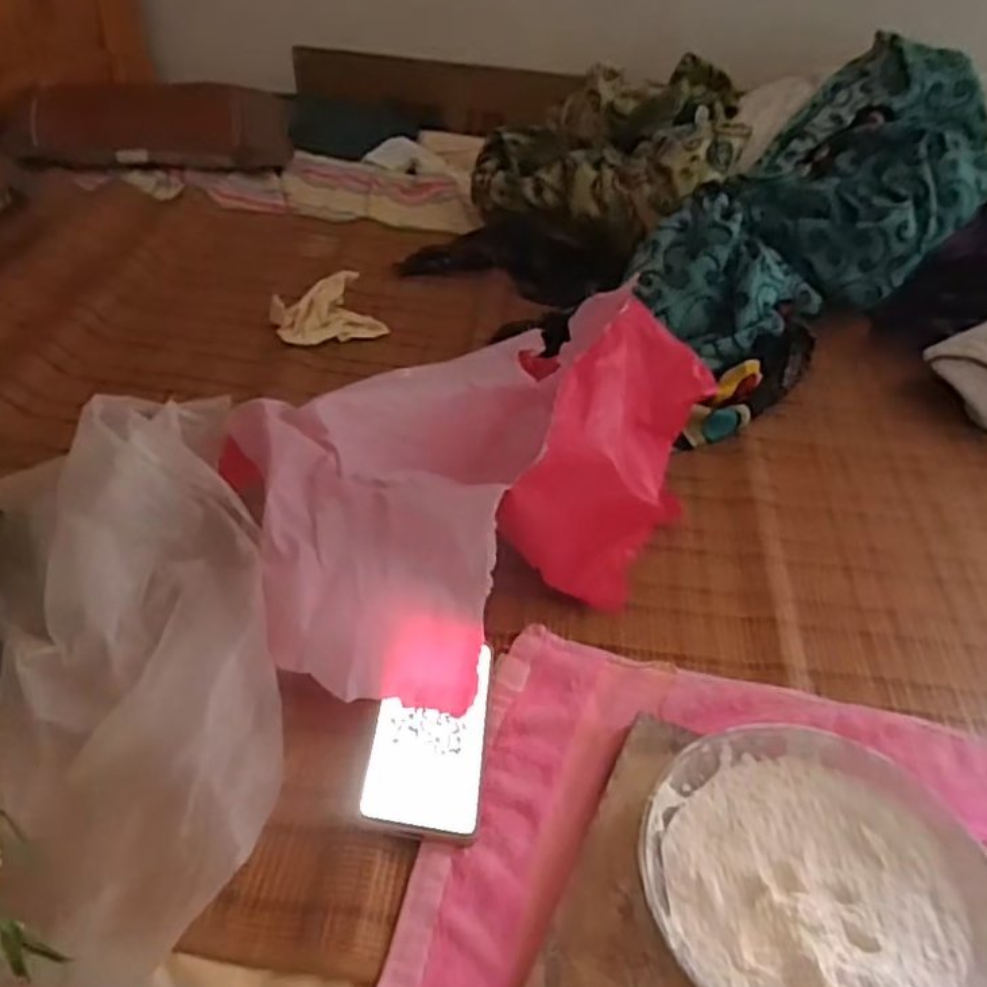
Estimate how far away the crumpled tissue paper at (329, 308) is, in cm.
88.4
